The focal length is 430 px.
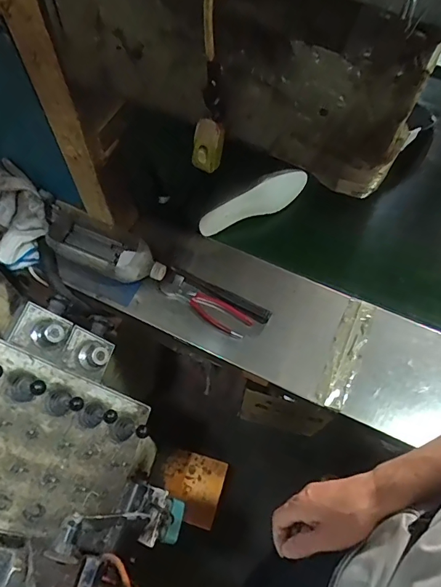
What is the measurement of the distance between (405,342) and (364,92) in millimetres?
531

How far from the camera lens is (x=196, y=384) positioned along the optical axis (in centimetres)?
149.3

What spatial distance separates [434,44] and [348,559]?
480 millimetres

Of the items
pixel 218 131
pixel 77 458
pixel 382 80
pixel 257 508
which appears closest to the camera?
pixel 382 80

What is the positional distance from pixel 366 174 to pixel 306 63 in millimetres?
132

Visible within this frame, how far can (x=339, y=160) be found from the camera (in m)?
0.469

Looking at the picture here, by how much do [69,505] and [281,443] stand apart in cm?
97.8

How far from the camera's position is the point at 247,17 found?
39.8 cm

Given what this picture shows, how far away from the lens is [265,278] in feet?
2.773

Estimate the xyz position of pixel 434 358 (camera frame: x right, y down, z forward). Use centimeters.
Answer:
(38.7, 11.7, 78.2)

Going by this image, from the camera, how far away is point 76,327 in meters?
0.729

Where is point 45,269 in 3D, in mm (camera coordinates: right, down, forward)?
(-344, -47, 851)

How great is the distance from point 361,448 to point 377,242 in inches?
31.22

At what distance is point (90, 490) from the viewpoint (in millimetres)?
692

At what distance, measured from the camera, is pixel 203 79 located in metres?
0.446

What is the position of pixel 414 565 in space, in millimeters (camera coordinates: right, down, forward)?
(159, 224, 356)

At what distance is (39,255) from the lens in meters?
0.846

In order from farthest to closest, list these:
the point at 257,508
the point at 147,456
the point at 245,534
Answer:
the point at 257,508 > the point at 245,534 > the point at 147,456

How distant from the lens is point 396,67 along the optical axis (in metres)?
0.367

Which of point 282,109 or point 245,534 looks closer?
point 282,109

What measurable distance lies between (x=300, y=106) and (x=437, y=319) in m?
0.594

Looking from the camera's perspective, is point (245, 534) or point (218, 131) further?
point (245, 534)
